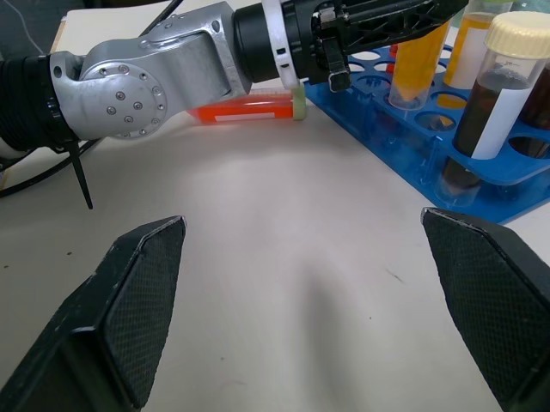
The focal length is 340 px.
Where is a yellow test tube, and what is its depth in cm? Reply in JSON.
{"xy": [417, 59], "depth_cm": 22.8}
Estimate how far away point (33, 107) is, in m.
0.20
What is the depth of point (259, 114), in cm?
32.0
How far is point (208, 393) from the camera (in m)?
0.15
